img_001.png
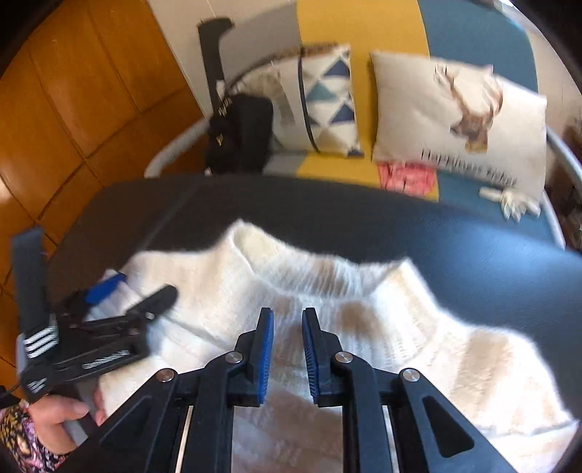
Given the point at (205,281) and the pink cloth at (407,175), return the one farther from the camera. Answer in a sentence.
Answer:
The pink cloth at (407,175) sits farther back.
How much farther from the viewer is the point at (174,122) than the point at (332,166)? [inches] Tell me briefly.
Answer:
Approximately 18.9 inches.
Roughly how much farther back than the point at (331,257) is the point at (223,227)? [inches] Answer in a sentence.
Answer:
My estimate is 2.6 inches.
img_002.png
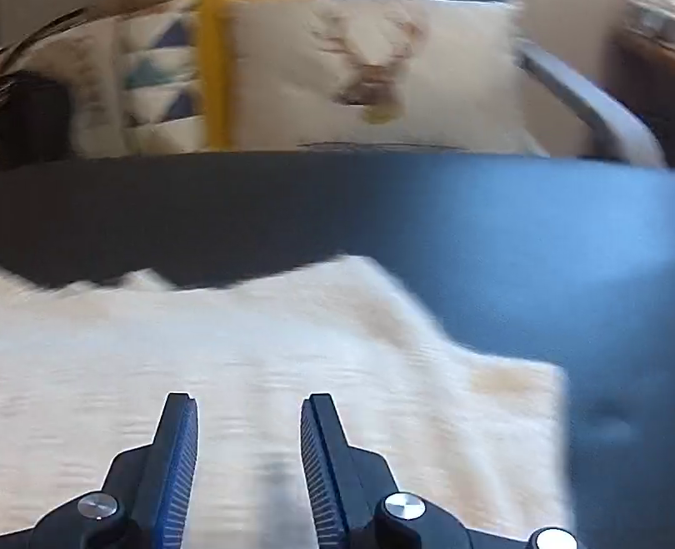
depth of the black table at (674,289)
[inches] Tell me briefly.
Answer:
11.8 inches from the camera.
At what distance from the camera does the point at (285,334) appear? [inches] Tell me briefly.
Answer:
9.1 inches from the camera.
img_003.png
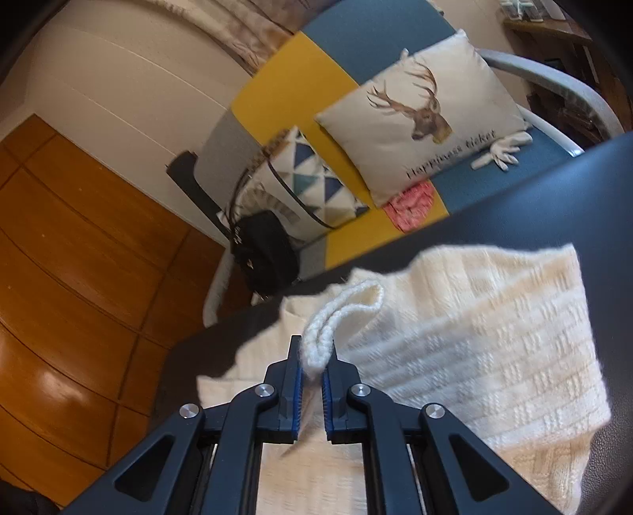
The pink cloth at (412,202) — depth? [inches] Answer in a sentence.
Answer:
That's 22.0 inches.
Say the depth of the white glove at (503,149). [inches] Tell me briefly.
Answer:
Somewhere near 15.1 inches.
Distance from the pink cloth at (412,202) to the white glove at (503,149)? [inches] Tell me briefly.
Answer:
Best guess: 11.5 inches.
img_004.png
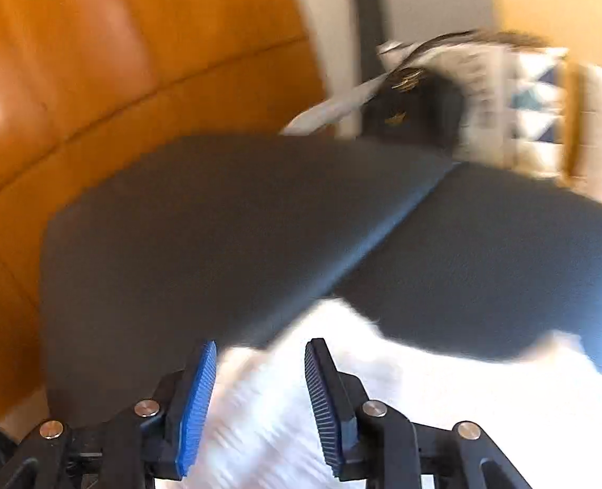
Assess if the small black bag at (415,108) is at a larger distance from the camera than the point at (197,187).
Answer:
Yep.
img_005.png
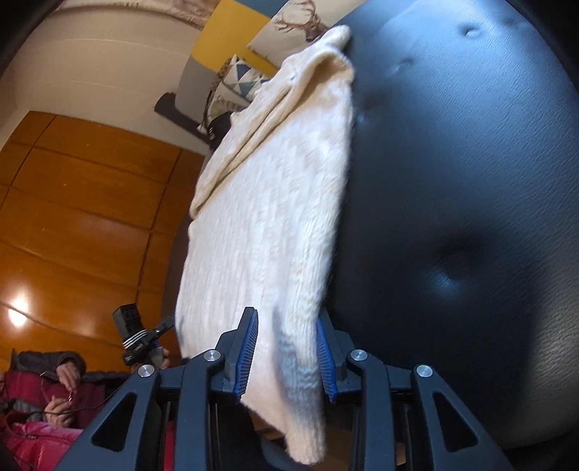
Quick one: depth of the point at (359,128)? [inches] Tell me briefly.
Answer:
Roughly 5.3 inches from the viewpoint.
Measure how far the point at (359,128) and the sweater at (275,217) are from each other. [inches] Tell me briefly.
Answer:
Best guess: 3.7 inches.
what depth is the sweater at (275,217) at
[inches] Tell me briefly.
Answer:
6.9 inches from the camera.
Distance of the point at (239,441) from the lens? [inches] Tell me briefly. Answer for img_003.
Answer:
Estimated at 2.1 inches.
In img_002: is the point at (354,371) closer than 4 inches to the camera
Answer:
Nope.
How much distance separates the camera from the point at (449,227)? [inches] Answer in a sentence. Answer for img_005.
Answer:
I'd estimate 2.9 inches.
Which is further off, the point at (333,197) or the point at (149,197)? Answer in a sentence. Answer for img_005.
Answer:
The point at (149,197) is the more distant one.
